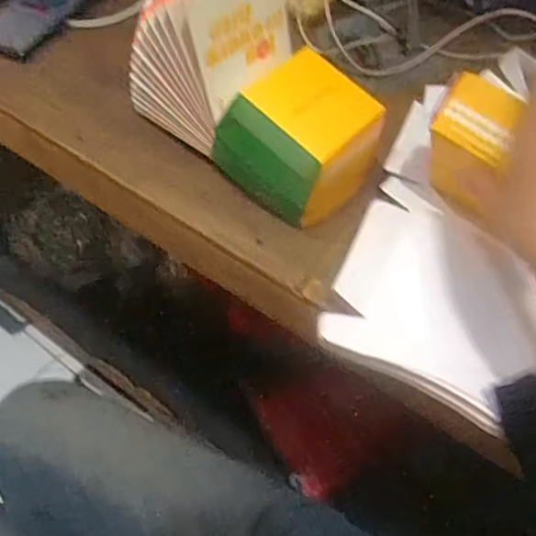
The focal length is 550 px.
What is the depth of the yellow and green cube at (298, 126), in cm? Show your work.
Edge pixels: (348, 77), (252, 198)
Actual size ~ 13.4 cm
Apparent size = sqrt((348 - 252)**2 + (198 - 77)**2) = 154 px
Depth = focal length * actual size / apparent size = 550 * 13.4 / 154 = 47.9 cm
